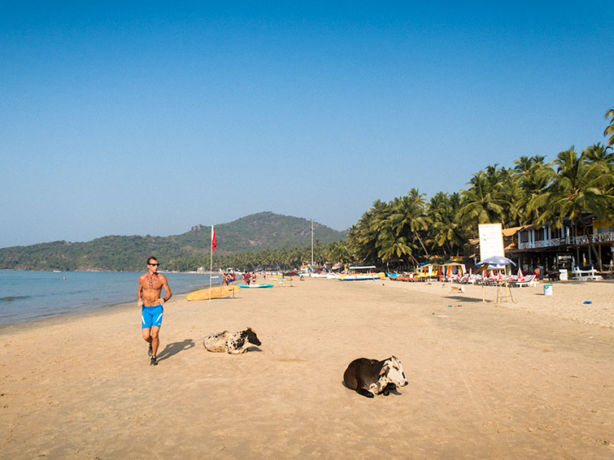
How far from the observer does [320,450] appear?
12.9 feet

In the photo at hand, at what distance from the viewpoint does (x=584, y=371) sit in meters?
6.86

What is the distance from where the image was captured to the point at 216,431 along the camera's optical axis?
4.36m

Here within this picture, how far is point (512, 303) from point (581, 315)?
500 cm

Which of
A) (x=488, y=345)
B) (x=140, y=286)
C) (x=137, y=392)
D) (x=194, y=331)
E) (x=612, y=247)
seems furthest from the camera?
(x=612, y=247)

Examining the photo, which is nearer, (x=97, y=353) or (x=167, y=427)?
(x=167, y=427)

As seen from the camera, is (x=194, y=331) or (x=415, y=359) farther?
(x=194, y=331)

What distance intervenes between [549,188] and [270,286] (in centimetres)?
2987

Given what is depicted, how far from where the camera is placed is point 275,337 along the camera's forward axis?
10110 millimetres

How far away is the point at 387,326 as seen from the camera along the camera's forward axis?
472 inches

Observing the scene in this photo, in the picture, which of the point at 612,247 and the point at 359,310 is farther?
the point at 612,247

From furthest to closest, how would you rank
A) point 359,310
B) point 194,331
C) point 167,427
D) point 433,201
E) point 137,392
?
point 433,201
point 359,310
point 194,331
point 137,392
point 167,427

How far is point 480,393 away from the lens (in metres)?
5.72

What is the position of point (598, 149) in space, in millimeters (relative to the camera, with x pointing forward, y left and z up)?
(53752, -33079, 9117)

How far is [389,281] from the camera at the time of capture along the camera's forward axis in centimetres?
5011

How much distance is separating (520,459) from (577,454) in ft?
1.68

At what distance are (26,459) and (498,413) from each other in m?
4.58

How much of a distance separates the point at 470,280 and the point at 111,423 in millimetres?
35015

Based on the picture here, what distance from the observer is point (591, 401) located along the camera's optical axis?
212 inches

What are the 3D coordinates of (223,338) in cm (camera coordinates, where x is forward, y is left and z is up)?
(835, 157, -202)

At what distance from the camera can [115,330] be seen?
11728 mm

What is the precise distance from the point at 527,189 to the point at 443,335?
48757mm

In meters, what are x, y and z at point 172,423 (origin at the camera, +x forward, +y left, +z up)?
(4.56, 1.37, -1.98)
